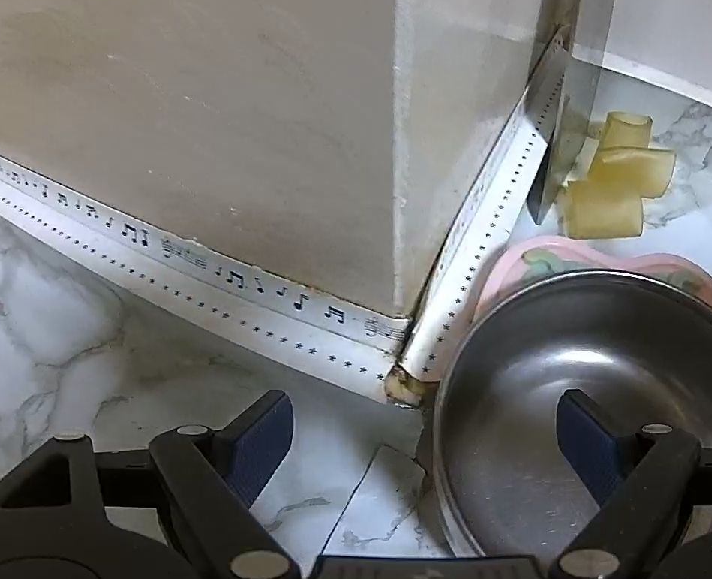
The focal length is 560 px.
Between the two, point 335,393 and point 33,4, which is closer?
point 33,4

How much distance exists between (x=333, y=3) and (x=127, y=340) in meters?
0.218

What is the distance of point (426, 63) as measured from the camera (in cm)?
11.4

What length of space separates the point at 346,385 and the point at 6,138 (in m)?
0.203

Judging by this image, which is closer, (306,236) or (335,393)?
(306,236)

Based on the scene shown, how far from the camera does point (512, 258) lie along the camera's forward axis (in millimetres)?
201

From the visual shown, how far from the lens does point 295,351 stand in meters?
0.198

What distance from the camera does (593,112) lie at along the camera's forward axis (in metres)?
0.318

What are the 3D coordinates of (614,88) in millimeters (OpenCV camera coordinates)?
(159, -125, 307)

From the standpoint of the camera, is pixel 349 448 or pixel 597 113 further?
pixel 597 113

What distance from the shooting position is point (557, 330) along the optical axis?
19.8 cm

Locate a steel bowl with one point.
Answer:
(590, 359)

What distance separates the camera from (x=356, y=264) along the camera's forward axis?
0.166 m

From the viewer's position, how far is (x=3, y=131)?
225 mm

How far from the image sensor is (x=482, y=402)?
0.630 feet

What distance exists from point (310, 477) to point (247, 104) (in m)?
0.155

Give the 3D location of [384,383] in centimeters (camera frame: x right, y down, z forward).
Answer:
(0.9, 3.2, 18.8)

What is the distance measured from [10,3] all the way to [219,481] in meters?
0.170

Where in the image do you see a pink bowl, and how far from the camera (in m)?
(583,257), 0.199 m
